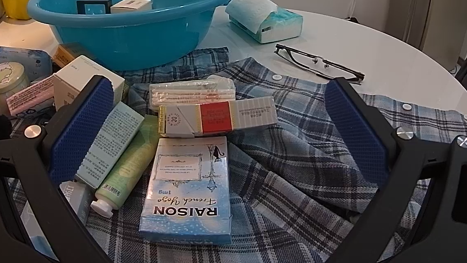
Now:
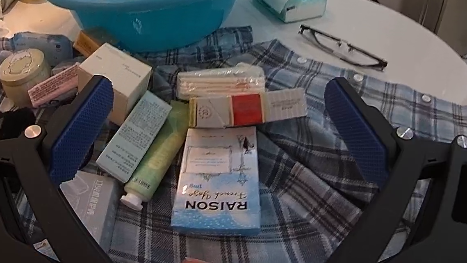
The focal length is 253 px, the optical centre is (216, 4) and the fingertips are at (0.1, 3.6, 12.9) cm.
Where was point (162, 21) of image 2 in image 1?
[139, 39]
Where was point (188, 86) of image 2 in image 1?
[159, 97]
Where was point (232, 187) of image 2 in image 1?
[201, 194]
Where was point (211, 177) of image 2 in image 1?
[180, 183]
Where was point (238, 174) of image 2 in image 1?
[207, 180]
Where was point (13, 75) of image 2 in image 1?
out of view
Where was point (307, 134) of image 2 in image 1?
[281, 145]
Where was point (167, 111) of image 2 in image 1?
[139, 121]
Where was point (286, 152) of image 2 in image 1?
[259, 162]
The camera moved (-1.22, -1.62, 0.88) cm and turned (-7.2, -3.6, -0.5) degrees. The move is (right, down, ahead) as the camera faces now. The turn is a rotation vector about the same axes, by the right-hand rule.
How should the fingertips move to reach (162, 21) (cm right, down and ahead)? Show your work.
In image 1: (139, 39)
Lens distortion: small
With the camera's turn undone = (139, 39) rotated by (7.2, 3.6, 0.5) degrees = (157, 6)
Disparity in y = 6 − 21 = -15 px
Pixels from centre = 6 − 4 = 2 px
Depth = (focal length × move down − pixels from centre × move ahead) ÷ disparity = (253 × (-1.62) − 2 × 0.88) ÷ (-15) = (-409.86 − 1.76) ÷ (-15) = -411.62 ÷ (-15) = 27.4 cm
Right of the camera = (x − centre x) × depth ÷ focal length = (162 − 216) × 27.4 ÷ 253 = -5.8 cm
Down from the camera = (y − centre y) × depth ÷ focal length = (21 − 4) × 27.4 ÷ 253 = 1.8 cm
Offset = (right, down, depth) − fingertips = (-5.8, 1.8, 27.4) − (0.1, 3.6, 12.9) = (-5.9, -1.8, 14.5) cm
Between the fingers? no
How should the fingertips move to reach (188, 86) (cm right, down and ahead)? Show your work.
In image 1: (159, 97)
Lens distortion: too large to triangulate
Estimated depth ≈ 20.1 cm
Right of the camera ≈ -2.3 cm
Down from the camera ≈ 6.7 cm
Offset = (right, down, depth) − fingertips = (-2.3, 6.7, 20.1) − (0.1, 3.6, 12.9) = (-2.4, 3.1, 7.2) cm
Between the fingers? no
